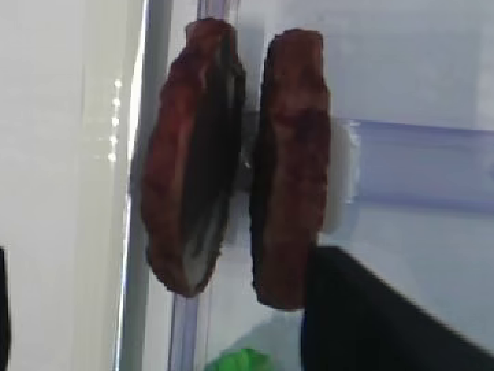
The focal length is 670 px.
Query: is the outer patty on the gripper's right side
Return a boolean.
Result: true
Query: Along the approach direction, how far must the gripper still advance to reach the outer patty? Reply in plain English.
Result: The forward distance from the fingertips along the tool axis to the outer patty is 59 millimetres.
